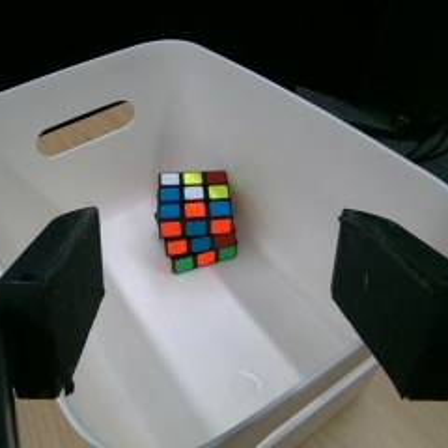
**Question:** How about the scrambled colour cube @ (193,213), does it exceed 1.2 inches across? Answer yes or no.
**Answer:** yes

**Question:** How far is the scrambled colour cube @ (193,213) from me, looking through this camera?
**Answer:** 11.9 inches

